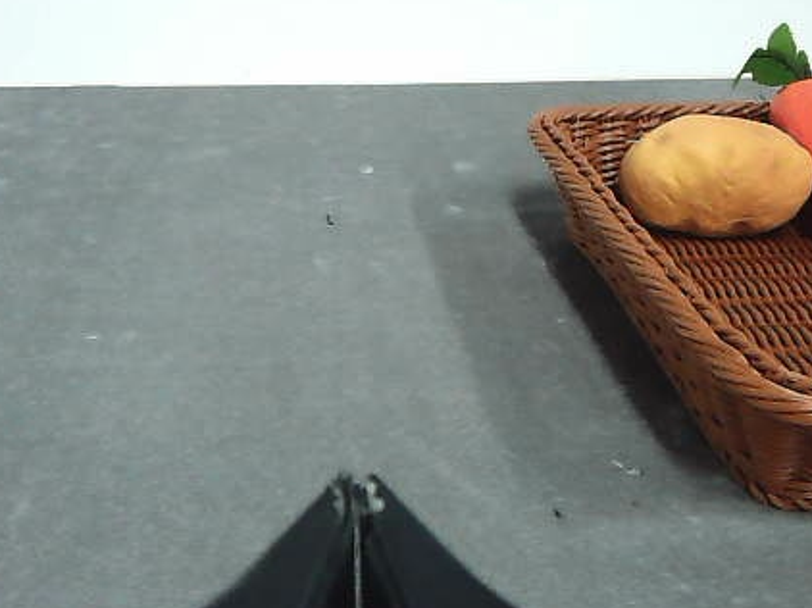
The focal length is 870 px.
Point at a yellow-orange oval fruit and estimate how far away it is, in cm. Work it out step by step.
Location: (703, 174)
Opposite edges: (624, 159), (809, 193)
Apparent size = √((809 - 624)² + (193 - 159)²) = 188 px
Real size ≈ 9.1 cm
Depth = focal length · real size / apparent size = 870 · 9.1 / 188 = 42.1 cm
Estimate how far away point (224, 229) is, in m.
0.49
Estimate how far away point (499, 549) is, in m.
0.29
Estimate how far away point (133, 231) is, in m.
0.49
